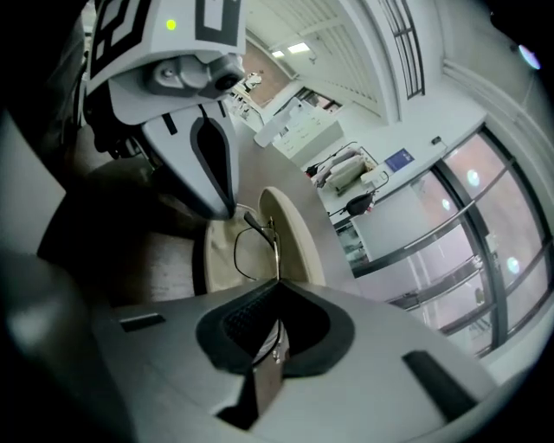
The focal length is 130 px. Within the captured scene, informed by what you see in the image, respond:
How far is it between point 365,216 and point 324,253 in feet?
7.327

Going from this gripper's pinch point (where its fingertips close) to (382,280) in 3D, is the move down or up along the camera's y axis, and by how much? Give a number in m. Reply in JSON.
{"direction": "down", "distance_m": 0.952}

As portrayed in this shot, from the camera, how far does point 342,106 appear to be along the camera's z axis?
247.6 cm

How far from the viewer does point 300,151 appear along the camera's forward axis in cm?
255.5

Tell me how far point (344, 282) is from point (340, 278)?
0.102 ft

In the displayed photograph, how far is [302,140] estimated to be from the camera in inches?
98.89

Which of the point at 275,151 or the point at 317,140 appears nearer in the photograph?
the point at 275,151

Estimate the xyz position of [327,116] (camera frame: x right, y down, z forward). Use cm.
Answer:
(98.7, -204.5, 215.9)

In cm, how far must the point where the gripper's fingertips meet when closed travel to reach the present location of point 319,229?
34.6

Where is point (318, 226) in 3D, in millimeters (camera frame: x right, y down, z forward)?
(132, 30, 425)

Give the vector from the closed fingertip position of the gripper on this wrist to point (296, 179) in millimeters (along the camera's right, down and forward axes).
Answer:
(81, -211, 423)

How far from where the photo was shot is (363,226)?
2069mm

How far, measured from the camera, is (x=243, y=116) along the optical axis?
3.653 metres

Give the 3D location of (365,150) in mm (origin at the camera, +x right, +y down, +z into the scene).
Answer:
(1473, -1140, 1827)

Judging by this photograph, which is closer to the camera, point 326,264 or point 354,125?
point 326,264

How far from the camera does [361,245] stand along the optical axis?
6.694ft

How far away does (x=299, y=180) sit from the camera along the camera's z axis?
1.865 ft

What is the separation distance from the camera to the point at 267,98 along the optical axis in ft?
16.291

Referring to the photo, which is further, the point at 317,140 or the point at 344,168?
the point at 317,140

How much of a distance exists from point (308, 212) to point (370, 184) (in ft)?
6.608

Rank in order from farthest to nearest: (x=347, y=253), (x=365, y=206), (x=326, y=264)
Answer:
(x=347, y=253), (x=365, y=206), (x=326, y=264)

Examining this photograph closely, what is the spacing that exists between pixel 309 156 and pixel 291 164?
244.8 centimetres

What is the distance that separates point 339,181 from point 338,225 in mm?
949

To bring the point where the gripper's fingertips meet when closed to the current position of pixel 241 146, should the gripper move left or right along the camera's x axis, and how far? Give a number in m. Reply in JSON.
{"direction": "left", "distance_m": 0.093}

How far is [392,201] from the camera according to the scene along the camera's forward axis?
1.779m

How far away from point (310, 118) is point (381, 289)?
11.706 ft

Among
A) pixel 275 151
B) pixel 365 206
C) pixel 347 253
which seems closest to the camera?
pixel 275 151
